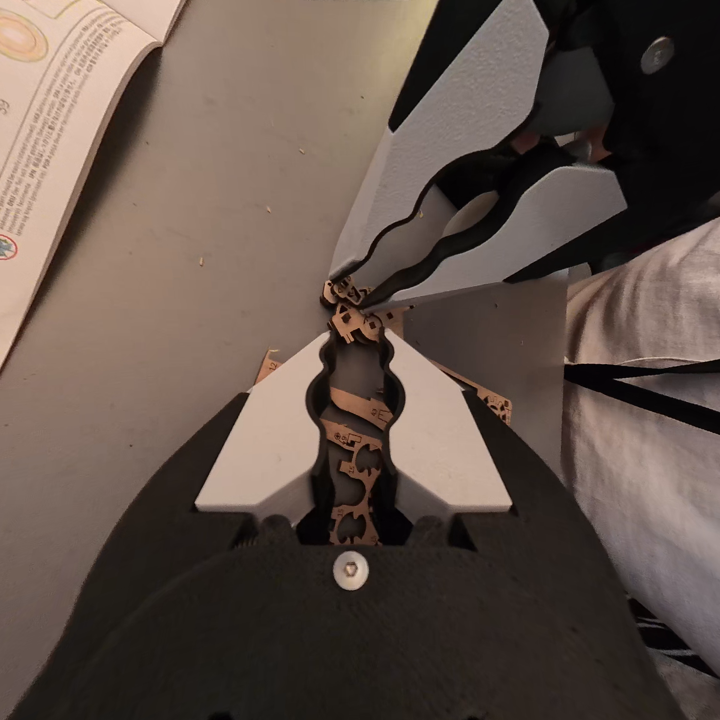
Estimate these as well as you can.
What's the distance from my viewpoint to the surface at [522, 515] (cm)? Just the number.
6.2

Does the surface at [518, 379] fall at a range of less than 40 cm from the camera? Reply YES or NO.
YES

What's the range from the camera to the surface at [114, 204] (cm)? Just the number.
11.5

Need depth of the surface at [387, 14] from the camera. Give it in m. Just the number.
0.197

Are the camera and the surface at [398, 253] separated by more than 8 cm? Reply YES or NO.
YES

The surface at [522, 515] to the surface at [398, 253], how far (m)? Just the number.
0.157

